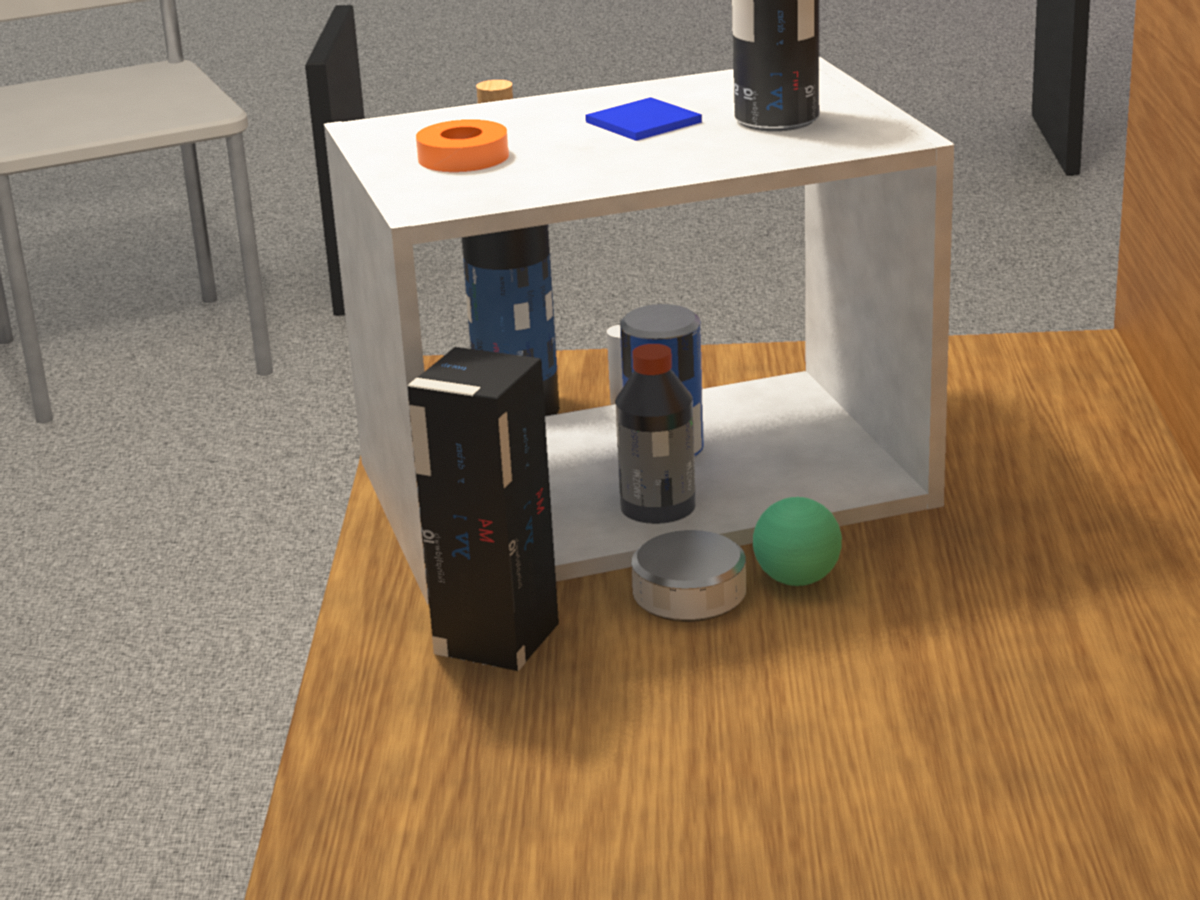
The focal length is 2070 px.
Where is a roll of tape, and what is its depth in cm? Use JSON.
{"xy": [462, 145], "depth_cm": 152.7}
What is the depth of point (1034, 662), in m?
1.456
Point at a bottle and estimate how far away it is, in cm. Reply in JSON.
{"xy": [655, 440], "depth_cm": 160.3}
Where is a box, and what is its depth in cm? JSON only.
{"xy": [485, 505], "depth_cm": 142.4}
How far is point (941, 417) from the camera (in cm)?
163.1
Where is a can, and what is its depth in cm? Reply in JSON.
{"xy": [689, 575], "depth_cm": 151.8}
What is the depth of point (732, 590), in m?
1.526
